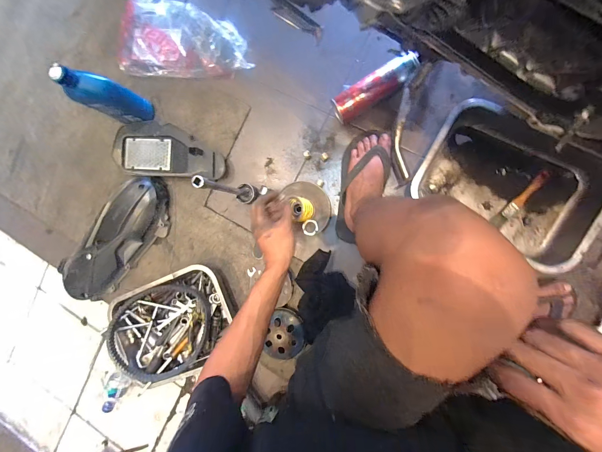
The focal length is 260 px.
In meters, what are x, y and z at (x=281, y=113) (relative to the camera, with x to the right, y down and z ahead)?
(-0.054, -0.310, 0.725)

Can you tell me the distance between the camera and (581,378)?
18.0cm

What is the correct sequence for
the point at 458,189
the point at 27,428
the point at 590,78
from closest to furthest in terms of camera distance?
the point at 590,78 → the point at 458,189 → the point at 27,428

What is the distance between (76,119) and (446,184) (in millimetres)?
1169

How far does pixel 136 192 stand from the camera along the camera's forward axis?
2.423ft

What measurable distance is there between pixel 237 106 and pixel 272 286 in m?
0.558

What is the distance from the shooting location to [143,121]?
78.3 centimetres

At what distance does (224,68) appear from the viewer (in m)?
0.735

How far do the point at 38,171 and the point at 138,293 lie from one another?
0.556m

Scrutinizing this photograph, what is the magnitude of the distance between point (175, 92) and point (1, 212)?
733mm

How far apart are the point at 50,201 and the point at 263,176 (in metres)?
0.730

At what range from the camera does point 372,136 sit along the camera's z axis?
0.650 m

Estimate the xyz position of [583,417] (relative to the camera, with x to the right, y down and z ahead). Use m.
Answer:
(0.190, 0.129, 0.176)

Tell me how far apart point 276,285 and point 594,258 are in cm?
72.7

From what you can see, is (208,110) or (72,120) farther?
(72,120)

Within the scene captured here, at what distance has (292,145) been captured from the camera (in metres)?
0.726

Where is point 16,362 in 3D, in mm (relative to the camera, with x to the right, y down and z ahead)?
(-1053, 505, 968)

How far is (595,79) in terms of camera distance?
36.6 cm

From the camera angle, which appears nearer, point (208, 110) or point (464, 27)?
point (464, 27)

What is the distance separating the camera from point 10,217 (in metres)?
0.855

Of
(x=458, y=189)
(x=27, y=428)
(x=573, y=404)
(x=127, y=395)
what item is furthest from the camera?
(x=27, y=428)

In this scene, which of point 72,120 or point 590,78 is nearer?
point 590,78

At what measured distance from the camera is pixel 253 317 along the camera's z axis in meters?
0.420
